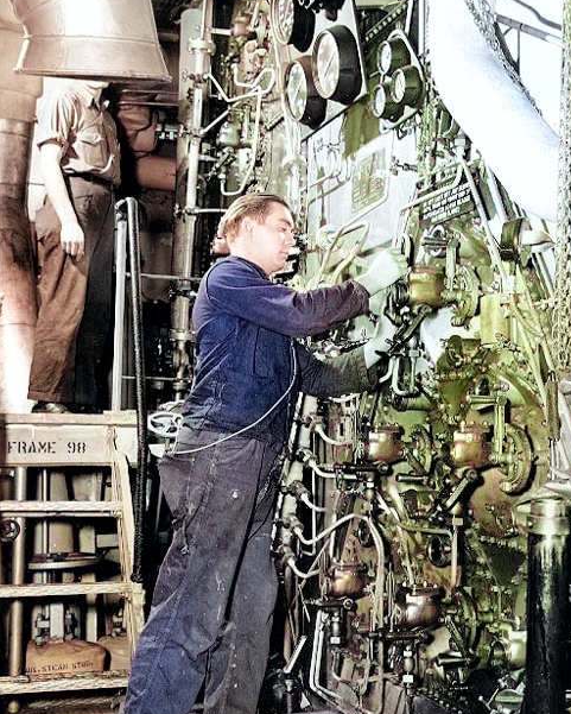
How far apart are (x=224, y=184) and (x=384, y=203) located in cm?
130

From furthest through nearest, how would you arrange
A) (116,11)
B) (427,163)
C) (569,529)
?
(116,11)
(427,163)
(569,529)

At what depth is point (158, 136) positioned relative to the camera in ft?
15.1

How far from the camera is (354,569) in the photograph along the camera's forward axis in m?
3.26

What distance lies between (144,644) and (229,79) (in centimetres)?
278

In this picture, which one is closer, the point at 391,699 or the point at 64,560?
the point at 391,699

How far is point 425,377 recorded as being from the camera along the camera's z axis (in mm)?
3065

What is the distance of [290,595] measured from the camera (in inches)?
156

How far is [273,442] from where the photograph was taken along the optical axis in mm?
3031

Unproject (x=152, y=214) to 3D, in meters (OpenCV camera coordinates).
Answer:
(-0.67, -0.71, 4.69)

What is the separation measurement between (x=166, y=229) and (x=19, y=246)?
74 centimetres

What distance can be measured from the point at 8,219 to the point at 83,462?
1260 mm

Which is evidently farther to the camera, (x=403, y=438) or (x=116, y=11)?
(x=116, y=11)

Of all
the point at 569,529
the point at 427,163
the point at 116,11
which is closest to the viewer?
the point at 569,529

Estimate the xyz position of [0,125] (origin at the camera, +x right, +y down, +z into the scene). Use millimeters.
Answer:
(-1362, -1106, 4477)

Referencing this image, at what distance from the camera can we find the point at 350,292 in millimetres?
2902

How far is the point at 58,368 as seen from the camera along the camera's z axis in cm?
426

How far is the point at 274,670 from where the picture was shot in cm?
381

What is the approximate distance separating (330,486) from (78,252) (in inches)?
64.3

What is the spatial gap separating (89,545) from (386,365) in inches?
78.0

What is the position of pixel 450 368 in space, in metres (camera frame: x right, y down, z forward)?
(0.51, 0.04, 2.90)

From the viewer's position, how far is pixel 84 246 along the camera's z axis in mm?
4367

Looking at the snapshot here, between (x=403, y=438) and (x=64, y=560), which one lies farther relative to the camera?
(x=64, y=560)
